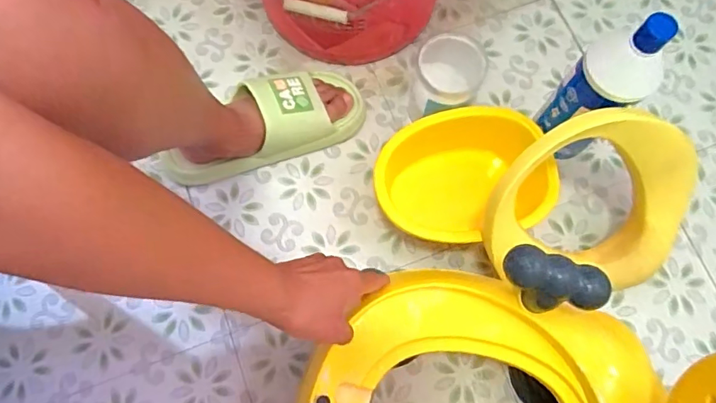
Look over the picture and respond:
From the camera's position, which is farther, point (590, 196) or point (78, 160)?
point (590, 196)

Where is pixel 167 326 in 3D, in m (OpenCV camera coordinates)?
(-0.241, 0.158, 0.626)

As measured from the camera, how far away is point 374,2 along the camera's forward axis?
0.576 m

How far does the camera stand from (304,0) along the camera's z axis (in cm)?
58.3

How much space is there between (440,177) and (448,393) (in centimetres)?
27.6

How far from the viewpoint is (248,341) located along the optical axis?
0.618 metres

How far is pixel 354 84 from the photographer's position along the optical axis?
70.1 centimetres

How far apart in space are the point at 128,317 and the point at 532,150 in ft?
1.709

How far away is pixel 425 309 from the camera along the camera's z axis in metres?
0.485

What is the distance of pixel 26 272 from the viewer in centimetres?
24.1

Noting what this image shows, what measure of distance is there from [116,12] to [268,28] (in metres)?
0.470

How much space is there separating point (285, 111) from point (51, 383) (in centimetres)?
44.1

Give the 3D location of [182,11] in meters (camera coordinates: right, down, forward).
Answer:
(-0.263, -0.284, 0.743)

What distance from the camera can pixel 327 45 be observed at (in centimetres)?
68.5

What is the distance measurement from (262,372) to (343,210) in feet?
0.745

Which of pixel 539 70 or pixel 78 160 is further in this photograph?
pixel 539 70

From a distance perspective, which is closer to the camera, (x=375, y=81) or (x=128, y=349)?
(x=128, y=349)

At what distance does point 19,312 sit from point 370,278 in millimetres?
477

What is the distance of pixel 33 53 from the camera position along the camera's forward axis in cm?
22.9

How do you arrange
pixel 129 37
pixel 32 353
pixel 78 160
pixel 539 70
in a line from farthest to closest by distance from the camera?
pixel 539 70 → pixel 32 353 → pixel 129 37 → pixel 78 160

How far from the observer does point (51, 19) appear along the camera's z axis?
23.2 cm

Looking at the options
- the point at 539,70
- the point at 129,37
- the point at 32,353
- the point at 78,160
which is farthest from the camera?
the point at 539,70

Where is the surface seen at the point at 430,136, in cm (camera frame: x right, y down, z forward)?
(9.1, -8.1, 62.6)
